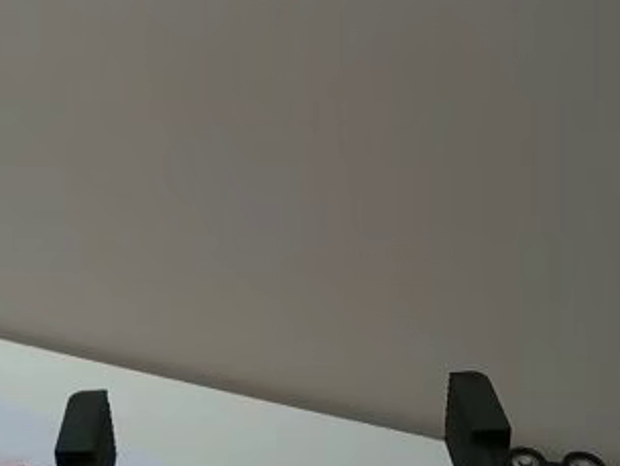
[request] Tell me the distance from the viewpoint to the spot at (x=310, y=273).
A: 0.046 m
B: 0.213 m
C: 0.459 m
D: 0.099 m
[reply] C: 0.459 m
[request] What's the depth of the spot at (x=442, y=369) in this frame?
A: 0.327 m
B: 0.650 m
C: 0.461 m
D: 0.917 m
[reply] C: 0.461 m
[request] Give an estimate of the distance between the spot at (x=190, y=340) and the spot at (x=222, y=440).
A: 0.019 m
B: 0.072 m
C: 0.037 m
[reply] B: 0.072 m
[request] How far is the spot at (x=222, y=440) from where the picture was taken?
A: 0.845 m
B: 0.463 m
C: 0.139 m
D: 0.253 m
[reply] B: 0.463 m
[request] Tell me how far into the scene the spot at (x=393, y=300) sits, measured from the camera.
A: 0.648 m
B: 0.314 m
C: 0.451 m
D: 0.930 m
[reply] C: 0.451 m
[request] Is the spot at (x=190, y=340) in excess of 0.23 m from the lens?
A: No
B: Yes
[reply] B: Yes
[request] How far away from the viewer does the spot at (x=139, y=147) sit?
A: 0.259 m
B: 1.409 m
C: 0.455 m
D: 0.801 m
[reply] C: 0.455 m
